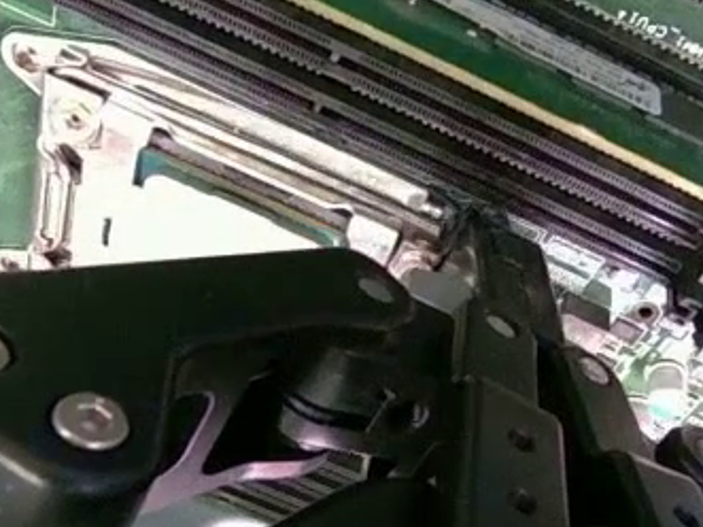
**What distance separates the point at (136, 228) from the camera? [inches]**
6.9 inches.

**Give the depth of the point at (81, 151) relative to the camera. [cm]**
17.1 centimetres.

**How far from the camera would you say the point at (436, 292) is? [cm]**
13.1 centimetres.

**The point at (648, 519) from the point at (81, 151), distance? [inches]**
5.1 inches.

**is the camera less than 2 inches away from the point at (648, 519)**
No.

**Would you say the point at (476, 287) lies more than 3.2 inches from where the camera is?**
Yes.

